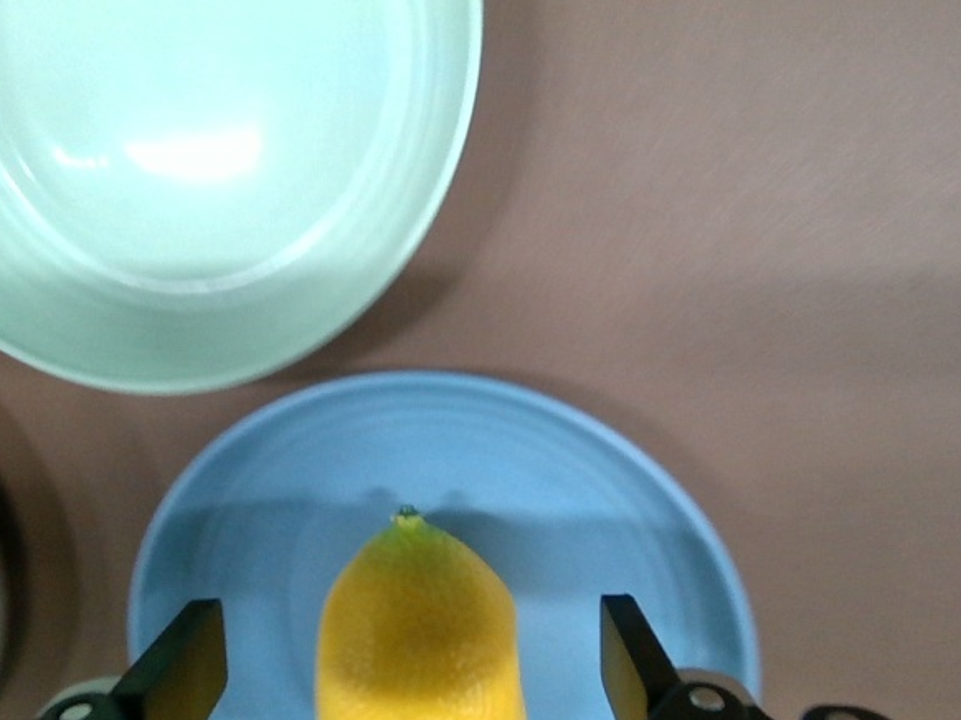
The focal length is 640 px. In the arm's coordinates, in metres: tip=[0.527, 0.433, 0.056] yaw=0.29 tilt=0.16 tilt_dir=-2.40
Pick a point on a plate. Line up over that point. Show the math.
Plate: at (575, 517)
Spot straight below the gripper: (417, 596)
Gap right in the picture ≈ 0.043 m
Gap up in the picture ≈ 0.007 m
Picture right, in the arm's axes = (cos(yaw), sin(yaw)) = (cos(0.29), sin(0.29)) = (0.958, 0.286)
Picture up, in the arm's axes = (-sin(yaw), cos(yaw)) = (-0.286, 0.958)
Move = gap right × picture right + gap up × picture up = 0.043 × (0.958, 0.286) + 0.007 × (-0.286, 0.958) = (0.039, 0.019) m
Goal = tip + move = (0.527, 0.433) + (0.039, 0.019) = (0.566, 0.452) m
Distance to move = √(0.039² + 0.019²) = 0.043 m
Lined up to begin with (within 0.02 m)? 0.043 ≥ 0.02, so no
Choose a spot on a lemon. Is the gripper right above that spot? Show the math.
Lemon: at (416, 649)
Spot straight below the gripper: (417, 596)
Gap right in the picture ≈ 0.001 m
Gap up in the picture ≈ -0.010 m
Picture right, in the arm's axes = (cos(yaw), sin(yaw)) = (cos(0.29), sin(0.29)) = (0.958, 0.286)
Picture up, in the arm's axes = (-sin(yaw), cos(yaw)) = (-0.286, 0.958)
Move = gap right × picture right + gap up × picture up = 0.001 × (0.958, 0.286) + (-0.010) × (-0.286, 0.958) = (0.004, -0.009) m
Goal = tip + move = (0.527, 0.433) + (0.004, -0.009) = (0.531, 0.424) m
Distance to move = √(0.004² + (-0.009)²) = 0.010 m
Lined up (within 0.02 m)? 0.010 < 0.02, so yes
